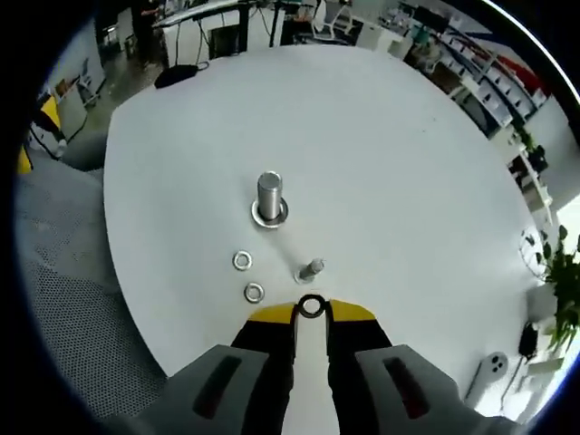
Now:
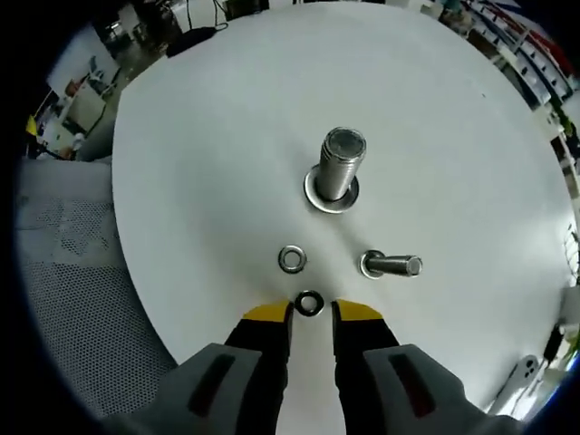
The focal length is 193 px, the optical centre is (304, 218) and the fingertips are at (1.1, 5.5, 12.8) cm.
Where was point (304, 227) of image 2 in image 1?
[251, 238]
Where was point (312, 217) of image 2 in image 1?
[256, 231]
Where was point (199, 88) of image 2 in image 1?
[179, 125]
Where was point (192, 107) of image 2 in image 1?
[173, 142]
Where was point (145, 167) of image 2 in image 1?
[134, 187]
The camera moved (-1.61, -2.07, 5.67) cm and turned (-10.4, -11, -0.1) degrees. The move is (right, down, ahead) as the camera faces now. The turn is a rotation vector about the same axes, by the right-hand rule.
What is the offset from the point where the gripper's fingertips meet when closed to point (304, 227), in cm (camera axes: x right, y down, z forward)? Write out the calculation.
Match in image 1: (251, 238)
Lens distortion: small
Corrected for the turn = (251, 238) rotated by (10.4, 11, 0.1) degrees = (289, 203)
Shift in y = 203 - 227 = -24 px
Pixels from centre = 203 - 218 = -15 px
Depth = (focal length * move down - pixels from centre * move ahead) / shift = (193 * (-2.07) - (-15) * 5.67) / (-24) = (-399.51 - (-85.05)) / (-24) = -314.46 / (-24) = 13.1 cm
Right of the camera = (x - centre x) * depth / focal length = (304 - 304) * 13.1 / 193 = 0.0 cm
Down from the camera = (y - centre y) * depth / focal length = (227 - 218) * 13.1 / 193 = 0.6 cm
Offset = (right, down, depth) - fingertips = (0.0, 0.6, 13.1) - (1.1, 5.5, 12.8) = (-1.1, -4.9, 0.3) cm
Between the fingers? no
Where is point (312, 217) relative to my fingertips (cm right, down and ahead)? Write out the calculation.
Match in image 1: (256, 231)
Lens distortion: small
Corrected for the turn = (256, 231) rotated by (10.4, 11, 0.1) degrees = (294, 196)
Shift in y = 196 - 217 = -21 px
Pixels from centre = 196 - 218 = -22 px
Depth = (focal length * move down - pixels from centre * move ahead) / shift = (193 * (-2.07) - (-22) * 5.67) / (-21) = (-399.51 - (-124.74)) / (-21) = -274.77 / (-21) = 13.1 cm
Right of the camera = (x - centre x) * depth / focal length = (312 - 304) * 13.1 / 193 = 0.5 cm
Down from the camera = (y - centre y) * depth / focal length = (217 - 218) * 13.1 / 193 = -0.1 cm
Offset = (right, down, depth) - fingertips = (0.5, -0.1, 13.1) - (1.1, 5.5, 12.8) = (-0.6, -5.6, 0.3) cm
Between the fingers? no
